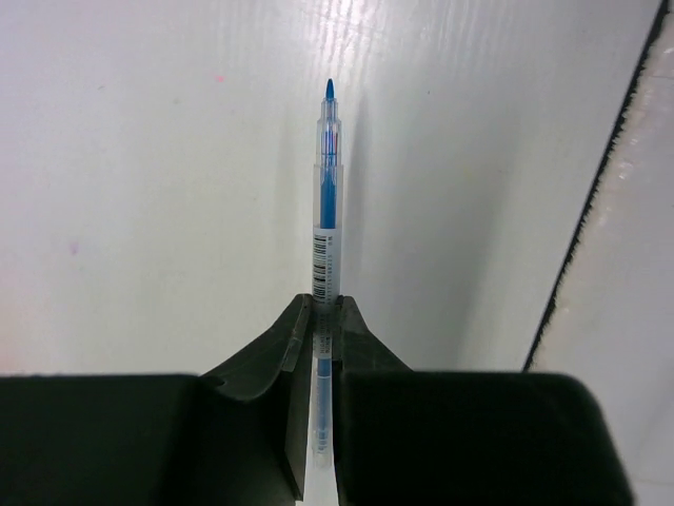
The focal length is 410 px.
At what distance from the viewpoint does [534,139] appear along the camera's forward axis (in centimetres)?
18.3

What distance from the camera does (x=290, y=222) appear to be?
21.0 centimetres

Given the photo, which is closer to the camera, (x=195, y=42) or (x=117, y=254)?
(x=195, y=42)

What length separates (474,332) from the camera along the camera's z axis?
0.734ft

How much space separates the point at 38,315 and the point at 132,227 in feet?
0.311

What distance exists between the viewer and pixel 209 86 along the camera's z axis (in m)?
0.188

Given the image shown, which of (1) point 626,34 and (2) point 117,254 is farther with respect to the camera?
(2) point 117,254

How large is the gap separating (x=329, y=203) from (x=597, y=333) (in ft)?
0.558

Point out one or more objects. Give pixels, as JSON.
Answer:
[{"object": "clear blue pen", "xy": [328, 226]}]

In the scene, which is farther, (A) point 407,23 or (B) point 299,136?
(B) point 299,136

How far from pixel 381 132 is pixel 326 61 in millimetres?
39

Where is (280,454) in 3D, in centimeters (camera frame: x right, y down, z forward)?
(-1.0, 3.3, 6.8)

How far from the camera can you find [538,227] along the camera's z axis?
0.198 meters

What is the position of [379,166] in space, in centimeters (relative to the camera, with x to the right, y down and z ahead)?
(1.9, -4.3, 19.5)

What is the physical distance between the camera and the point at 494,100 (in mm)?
179

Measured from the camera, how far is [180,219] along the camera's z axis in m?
0.215

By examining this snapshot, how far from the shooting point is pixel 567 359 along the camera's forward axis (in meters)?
0.221

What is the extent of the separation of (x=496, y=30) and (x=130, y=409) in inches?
7.51
